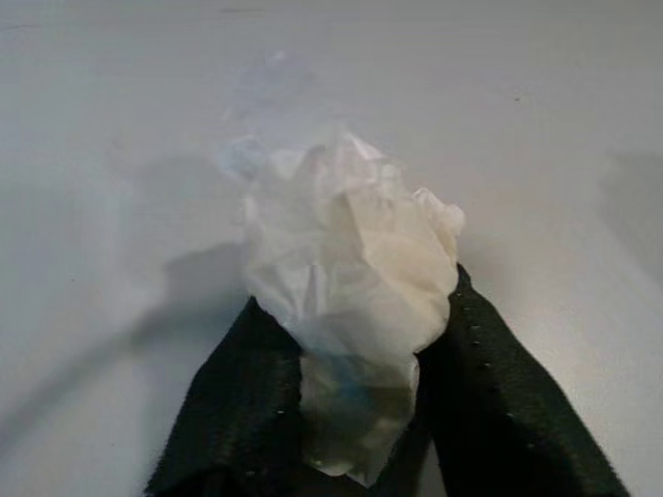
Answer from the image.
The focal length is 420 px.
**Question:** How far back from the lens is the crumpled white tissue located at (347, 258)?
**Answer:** 65 mm

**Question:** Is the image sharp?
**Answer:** No, the image is somewhat soft and grainy.

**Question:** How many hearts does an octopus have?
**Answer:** An octopus has three hearts.

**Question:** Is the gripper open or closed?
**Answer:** Closed around something

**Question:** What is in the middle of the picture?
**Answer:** It is a crumpled, whitish piece of thin material, like a tissue or thin plastic.

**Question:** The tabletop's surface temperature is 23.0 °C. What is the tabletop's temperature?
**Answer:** The tabletop's surface temperature is 23.0 °C.

